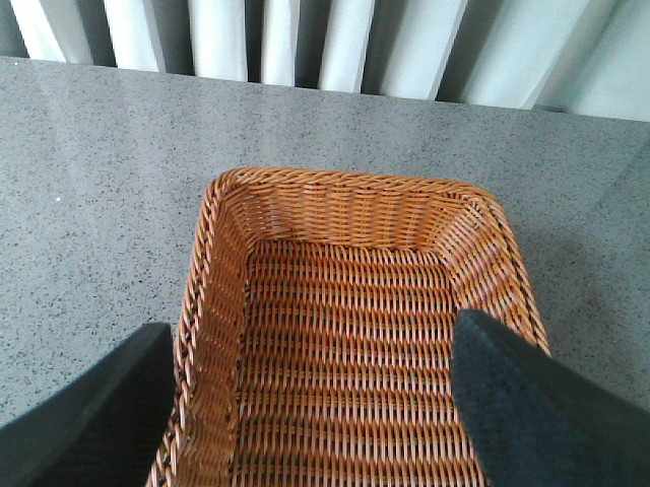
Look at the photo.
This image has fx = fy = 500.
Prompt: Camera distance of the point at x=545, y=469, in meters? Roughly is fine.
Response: 0.07 m.

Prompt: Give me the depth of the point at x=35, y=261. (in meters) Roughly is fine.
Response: 0.40 m.

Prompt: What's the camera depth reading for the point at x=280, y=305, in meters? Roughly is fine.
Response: 0.39 m.

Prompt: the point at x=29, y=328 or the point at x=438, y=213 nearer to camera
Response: The point at x=29, y=328.

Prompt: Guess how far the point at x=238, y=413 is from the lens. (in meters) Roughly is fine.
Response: 0.34 m.

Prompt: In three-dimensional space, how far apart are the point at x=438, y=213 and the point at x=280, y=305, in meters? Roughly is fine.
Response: 0.16 m.

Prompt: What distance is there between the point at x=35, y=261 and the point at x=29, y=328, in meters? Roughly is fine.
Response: 0.06 m.

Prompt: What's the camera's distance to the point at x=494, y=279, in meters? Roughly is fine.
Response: 0.38 m.

